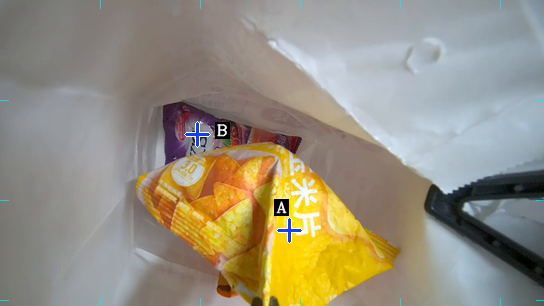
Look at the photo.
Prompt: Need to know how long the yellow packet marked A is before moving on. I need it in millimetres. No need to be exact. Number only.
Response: 115

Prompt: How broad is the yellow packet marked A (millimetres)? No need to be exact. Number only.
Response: 72

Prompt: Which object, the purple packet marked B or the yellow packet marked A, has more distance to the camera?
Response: purple packet

